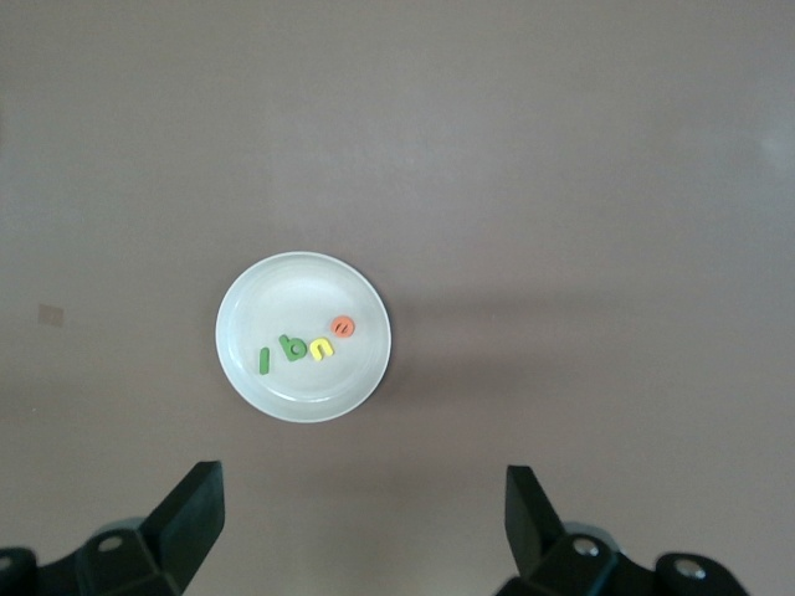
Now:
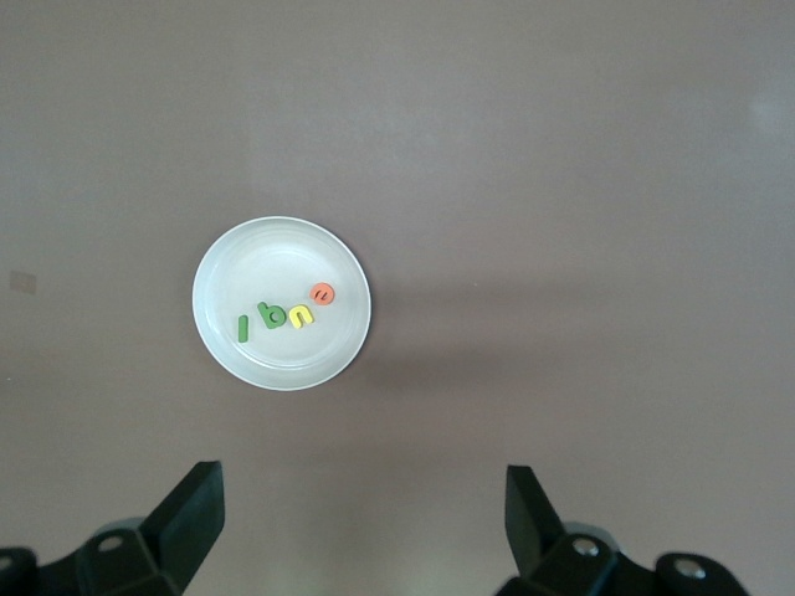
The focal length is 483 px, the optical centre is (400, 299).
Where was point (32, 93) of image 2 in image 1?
[66, 135]
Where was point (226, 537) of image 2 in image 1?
[245, 567]
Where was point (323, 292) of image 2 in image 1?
[344, 325]
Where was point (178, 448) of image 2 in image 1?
hidden
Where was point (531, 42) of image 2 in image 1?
[546, 83]
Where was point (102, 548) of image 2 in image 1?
on the gripper
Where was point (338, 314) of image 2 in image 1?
[358, 346]
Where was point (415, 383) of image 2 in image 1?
[434, 414]
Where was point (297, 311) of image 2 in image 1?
[318, 343]
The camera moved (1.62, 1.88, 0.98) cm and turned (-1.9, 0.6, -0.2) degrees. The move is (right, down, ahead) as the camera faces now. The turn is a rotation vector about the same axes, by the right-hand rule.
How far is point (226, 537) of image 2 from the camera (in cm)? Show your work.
Same point in image 1: (245, 567)
Lens distortion: small
With the camera's turn undone = (245, 567) rotated by (1.9, -0.6, 0.2) degrees = (241, 547)
Shift in x = 241 - 226 = 15 px
Pixels from centre = 241 - 400 = -159 px
Depth = (focal length * move right - pixels from centre * move ahead) / shift = (483 * 1.62 - (-159) * 0.98) / 15 = (782.46 - (-155.82)) / 15 = 938.28 / 15 = 62.6 cm
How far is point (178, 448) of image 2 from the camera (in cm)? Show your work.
Same point in image 1: hidden, so can't triangulate
Depth: about 59.6 cm
